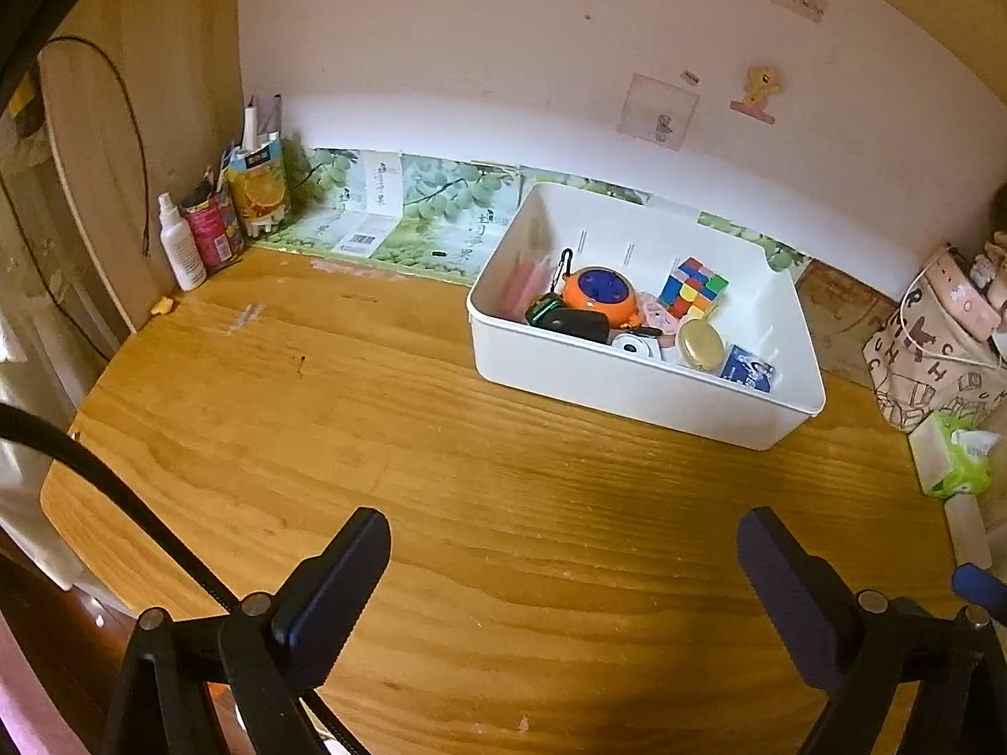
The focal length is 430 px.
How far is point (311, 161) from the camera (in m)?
0.456
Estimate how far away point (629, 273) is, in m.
0.511
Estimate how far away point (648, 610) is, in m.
0.283
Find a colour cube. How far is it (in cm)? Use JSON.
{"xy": [692, 289], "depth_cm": 43.0}
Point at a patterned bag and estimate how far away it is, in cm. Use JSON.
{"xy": [914, 384], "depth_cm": 40.2}
